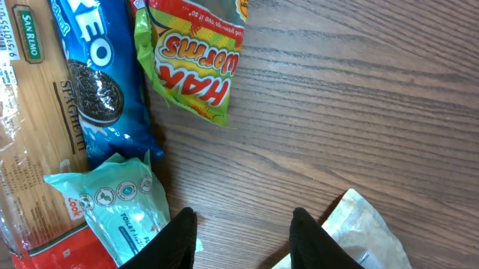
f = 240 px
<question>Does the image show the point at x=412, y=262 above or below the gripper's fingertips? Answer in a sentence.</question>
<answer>The point at x=412, y=262 appears below the gripper's fingertips in the image.</answer>
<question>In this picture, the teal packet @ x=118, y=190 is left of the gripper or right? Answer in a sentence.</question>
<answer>Relative to the end effector, the teal packet @ x=118, y=190 falls on the left.</answer>
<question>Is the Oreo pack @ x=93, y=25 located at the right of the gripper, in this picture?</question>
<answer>no</answer>
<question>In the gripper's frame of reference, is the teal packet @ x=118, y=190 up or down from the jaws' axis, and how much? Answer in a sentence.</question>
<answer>The gripper's vertical error to the teal packet @ x=118, y=190, expressed in its own frame, is 0.041 m down.</answer>
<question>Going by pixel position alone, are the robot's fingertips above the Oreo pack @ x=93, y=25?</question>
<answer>No.</answer>
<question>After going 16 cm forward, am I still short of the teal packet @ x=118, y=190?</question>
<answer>no</answer>
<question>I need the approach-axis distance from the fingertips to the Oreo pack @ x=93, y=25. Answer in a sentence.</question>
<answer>Looking down the gripper's axis, the fingertips are behind the Oreo pack @ x=93, y=25 by 0.097 m.</answer>
